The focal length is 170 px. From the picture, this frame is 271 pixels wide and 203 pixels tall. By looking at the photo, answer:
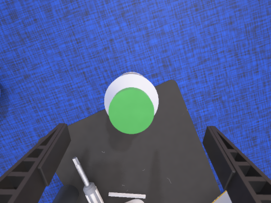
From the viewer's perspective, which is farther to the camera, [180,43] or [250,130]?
[250,130]

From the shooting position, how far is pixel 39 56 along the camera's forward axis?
0.206 m

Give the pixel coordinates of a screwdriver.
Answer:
(89,186)

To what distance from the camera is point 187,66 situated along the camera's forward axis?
0.699 ft

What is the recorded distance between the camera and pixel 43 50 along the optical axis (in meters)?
0.205

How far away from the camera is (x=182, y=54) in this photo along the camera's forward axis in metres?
0.210

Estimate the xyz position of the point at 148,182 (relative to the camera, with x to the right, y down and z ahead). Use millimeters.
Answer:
(18, 117, 243)

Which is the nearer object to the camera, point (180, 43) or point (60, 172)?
point (180, 43)

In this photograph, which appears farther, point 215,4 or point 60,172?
point 60,172

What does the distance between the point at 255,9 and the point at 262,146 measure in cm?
18.1

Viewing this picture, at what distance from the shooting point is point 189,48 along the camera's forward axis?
208 millimetres

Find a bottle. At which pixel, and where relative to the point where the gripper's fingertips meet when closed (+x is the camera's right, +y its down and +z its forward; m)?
(131, 102), offset (-0.003, -0.019, 0.003)

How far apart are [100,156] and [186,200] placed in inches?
5.69

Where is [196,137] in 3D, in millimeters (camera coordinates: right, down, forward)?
(84, 50, 231)

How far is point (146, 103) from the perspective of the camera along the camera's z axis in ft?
0.357

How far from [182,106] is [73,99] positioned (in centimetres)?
14.3

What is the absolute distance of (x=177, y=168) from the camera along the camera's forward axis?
0.240 metres

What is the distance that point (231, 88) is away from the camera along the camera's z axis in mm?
220

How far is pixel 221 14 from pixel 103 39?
0.474ft
